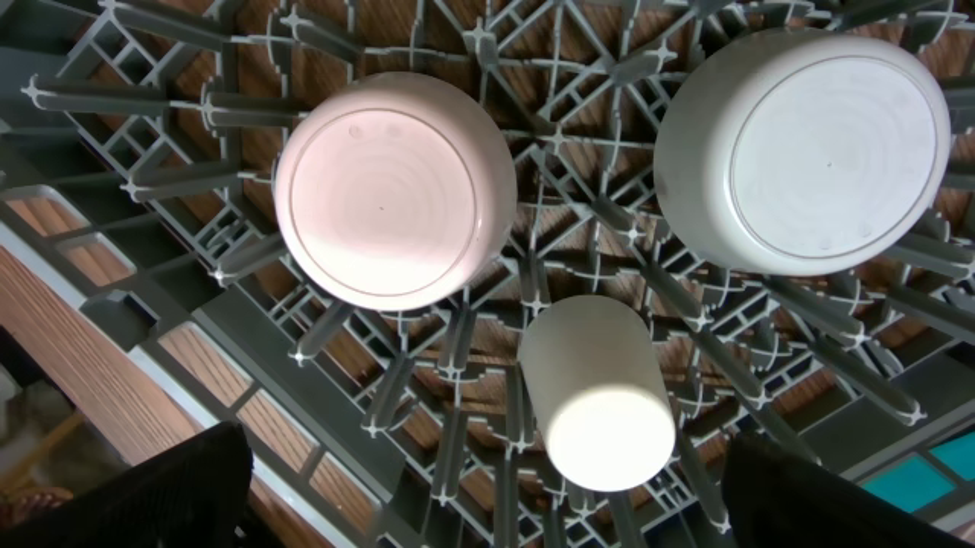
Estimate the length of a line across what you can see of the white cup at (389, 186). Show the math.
Actual size: about 9.5 cm
Opposite edges: (319, 107), (471, 277)
Size in the image = sqrt((471 - 319)^2 + (277 - 107)^2) = 228 px
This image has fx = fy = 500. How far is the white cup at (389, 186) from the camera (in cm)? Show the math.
Depth = focal length * actual size / size in the image = 500 * 9.5 / 228 = 20.8 cm
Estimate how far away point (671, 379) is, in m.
0.321
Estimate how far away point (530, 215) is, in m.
0.290
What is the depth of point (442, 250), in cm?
21.4
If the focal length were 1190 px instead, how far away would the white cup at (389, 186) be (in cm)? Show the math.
Depth = focal length * actual size / size in the image = 1190 * 9.5 / 228 = 49.6 cm
